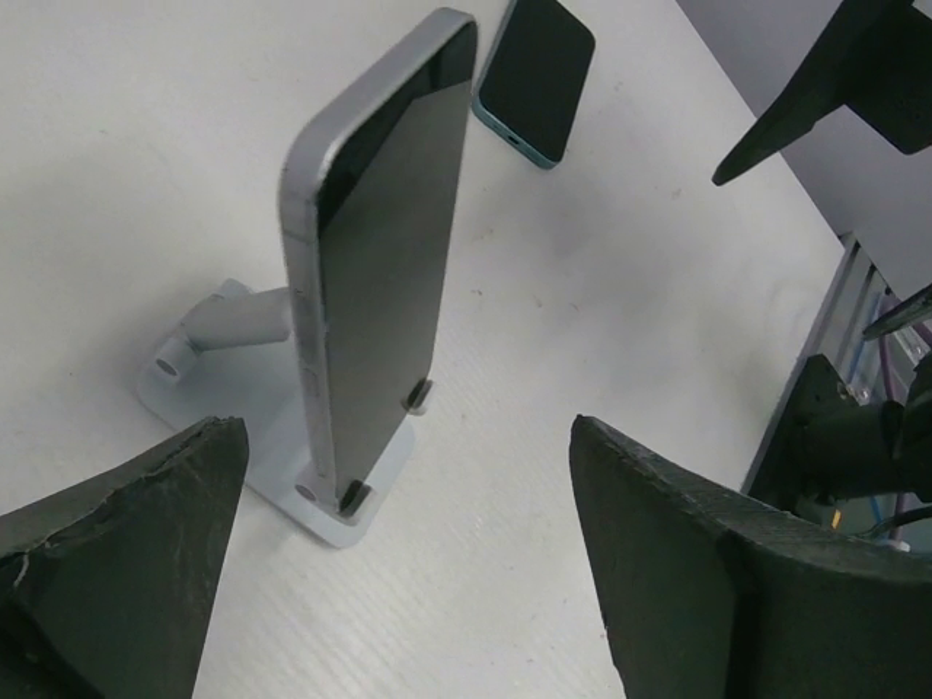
> In order to align with the white stand located at (219, 372), should the arm translate left or right?
Left
> In order to align with the phone located at (532, 80), should the arm translate left or right?
Right
> Suppose you drive the end effector forward by 1.3 in. Would you still come up short of the white stand located at (219, 372)?
Yep
